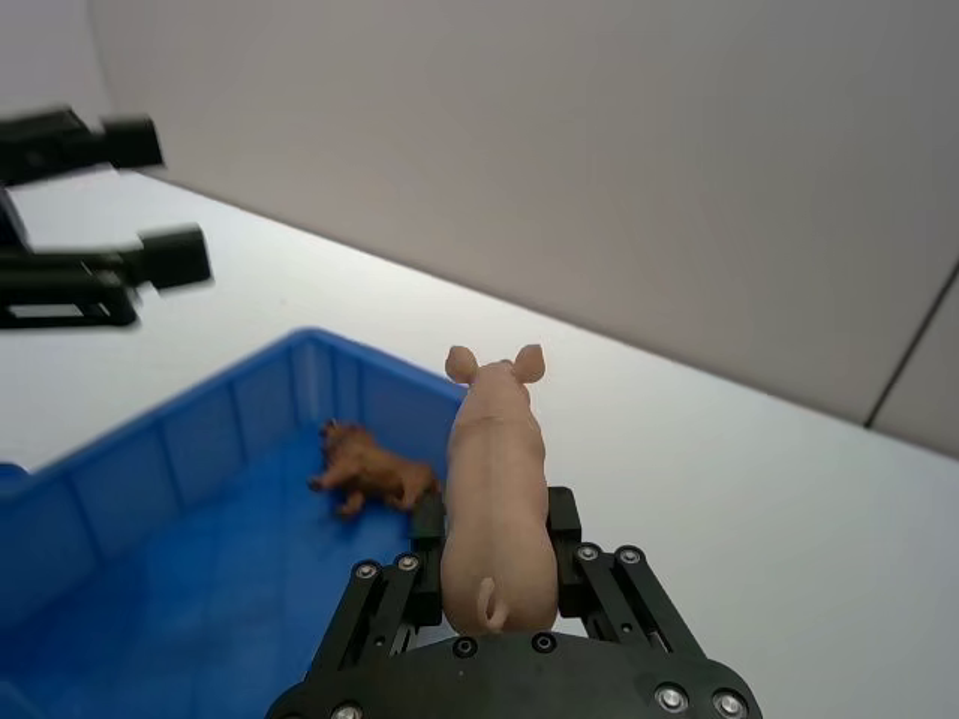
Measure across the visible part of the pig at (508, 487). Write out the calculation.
Physical size ≈ 2.6 cm
Endpoints: (445, 491), (547, 486)
Apparent size = √((547 - 445)² + (491 - 486)²) = 102 px
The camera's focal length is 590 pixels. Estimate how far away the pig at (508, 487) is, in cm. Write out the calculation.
Distance = focal length · physical size / apparent size = 590 · 2.6 / 102 = 15.0 cm
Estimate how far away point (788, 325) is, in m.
0.47
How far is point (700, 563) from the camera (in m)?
0.34
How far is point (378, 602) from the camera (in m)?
0.13
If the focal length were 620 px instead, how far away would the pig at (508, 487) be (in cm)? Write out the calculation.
Distance = focal length · physical size / apparent size = 620 · 2.6 / 102 = 15.8 cm
